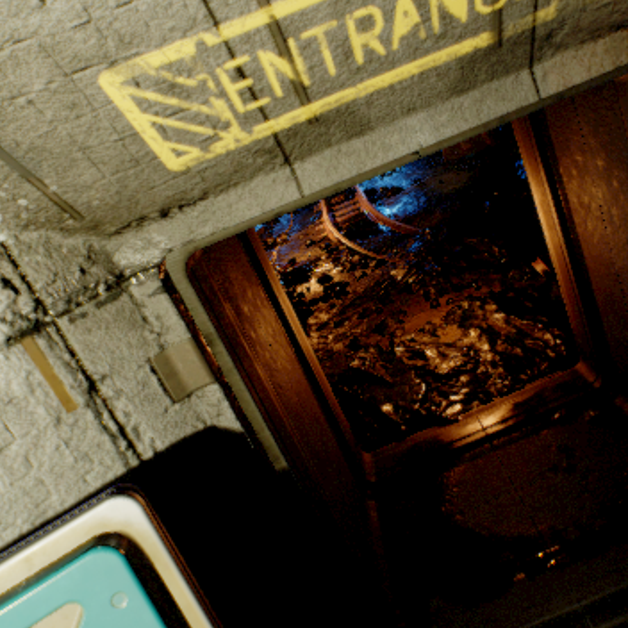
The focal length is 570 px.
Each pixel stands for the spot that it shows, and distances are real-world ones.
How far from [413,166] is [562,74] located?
12237mm

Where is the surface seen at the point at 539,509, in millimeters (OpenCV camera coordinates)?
(1380, 1165, 3398)

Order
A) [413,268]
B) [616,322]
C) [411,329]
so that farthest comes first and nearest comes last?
1. [413,268]
2. [411,329]
3. [616,322]

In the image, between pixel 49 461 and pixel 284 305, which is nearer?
pixel 49 461

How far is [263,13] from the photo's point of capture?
1.36 m

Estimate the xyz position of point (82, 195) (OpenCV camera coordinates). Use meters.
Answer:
(-0.66, -0.36, 1.73)

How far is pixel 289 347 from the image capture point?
12.2 feet

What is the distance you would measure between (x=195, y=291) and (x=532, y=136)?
2.39 meters

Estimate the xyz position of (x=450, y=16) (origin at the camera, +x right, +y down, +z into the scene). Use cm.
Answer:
(39, -83, 150)

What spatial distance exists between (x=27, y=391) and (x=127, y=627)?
0.74 m

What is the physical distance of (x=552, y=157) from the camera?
3.31 m

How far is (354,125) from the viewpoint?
5.80 feet

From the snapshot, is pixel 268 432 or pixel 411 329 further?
pixel 411 329

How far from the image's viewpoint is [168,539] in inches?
66.6

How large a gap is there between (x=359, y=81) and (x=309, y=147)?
27 cm

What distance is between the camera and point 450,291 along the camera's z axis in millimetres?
6350

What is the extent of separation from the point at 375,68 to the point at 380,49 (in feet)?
0.21

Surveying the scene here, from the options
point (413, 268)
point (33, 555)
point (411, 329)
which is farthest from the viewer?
point (413, 268)

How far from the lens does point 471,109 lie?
179 cm

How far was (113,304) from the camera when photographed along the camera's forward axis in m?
1.96

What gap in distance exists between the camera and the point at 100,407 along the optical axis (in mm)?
1966

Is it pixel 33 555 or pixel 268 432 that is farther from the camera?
pixel 268 432

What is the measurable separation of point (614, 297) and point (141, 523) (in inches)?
113
